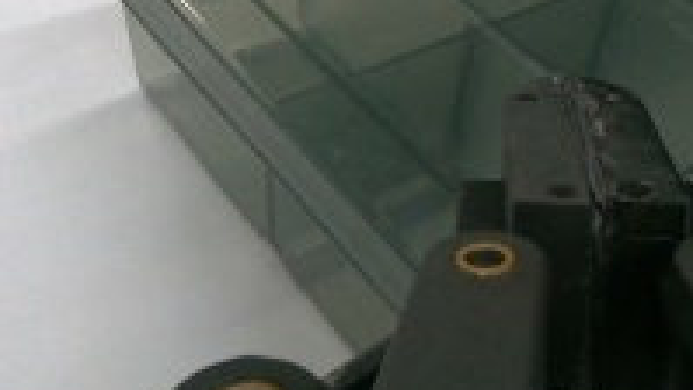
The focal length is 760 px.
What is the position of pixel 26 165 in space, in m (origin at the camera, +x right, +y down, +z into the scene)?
(-0.067, -0.007, 0.176)

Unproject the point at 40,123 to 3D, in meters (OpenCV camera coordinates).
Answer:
(-0.067, -0.017, 0.184)

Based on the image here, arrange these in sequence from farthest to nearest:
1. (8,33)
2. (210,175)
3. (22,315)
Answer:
1. (8,33)
2. (210,175)
3. (22,315)

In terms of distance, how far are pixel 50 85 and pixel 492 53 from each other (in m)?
0.11

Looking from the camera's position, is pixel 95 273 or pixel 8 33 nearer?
pixel 95 273

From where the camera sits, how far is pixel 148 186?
17.3cm

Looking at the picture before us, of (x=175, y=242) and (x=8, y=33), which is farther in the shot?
(x=8, y=33)

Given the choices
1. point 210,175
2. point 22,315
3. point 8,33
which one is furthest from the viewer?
point 8,33

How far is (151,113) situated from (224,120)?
0.05m

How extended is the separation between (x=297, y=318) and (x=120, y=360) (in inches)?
1.23

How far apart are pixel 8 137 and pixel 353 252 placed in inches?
4.00

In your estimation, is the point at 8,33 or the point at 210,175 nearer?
the point at 210,175

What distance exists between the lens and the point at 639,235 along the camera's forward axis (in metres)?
0.06

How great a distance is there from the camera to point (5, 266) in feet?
0.52

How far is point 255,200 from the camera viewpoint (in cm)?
15.3

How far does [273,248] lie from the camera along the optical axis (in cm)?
15.8

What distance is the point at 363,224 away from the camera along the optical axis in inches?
4.29

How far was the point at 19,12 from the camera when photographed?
0.21 metres

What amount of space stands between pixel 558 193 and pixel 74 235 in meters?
0.12

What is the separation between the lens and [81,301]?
153mm

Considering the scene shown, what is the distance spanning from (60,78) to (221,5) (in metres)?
0.06

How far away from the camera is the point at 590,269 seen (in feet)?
0.21

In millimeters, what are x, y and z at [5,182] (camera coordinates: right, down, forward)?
(-69, -3, 172)
